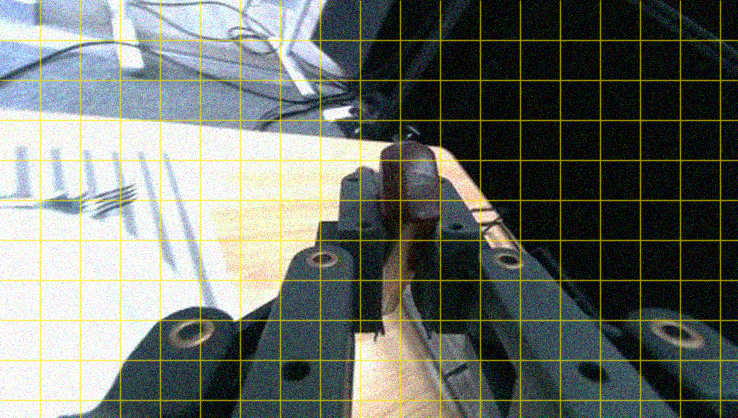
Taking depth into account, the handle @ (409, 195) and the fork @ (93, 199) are thirty-four centimetres apart.
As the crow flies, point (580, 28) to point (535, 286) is one hundred forty-seven centimetres.
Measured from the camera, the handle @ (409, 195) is nine centimetres away.
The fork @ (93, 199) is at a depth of thirty-two centimetres.
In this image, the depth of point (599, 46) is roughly one hundred nineteen centimetres.
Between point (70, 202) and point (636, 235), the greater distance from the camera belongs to point (636, 235).
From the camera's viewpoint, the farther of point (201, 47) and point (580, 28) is point (201, 47).
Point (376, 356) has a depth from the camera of thirty-seven centimetres.
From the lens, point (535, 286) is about seven centimetres away.
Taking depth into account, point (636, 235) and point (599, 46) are sixty-one centimetres apart.
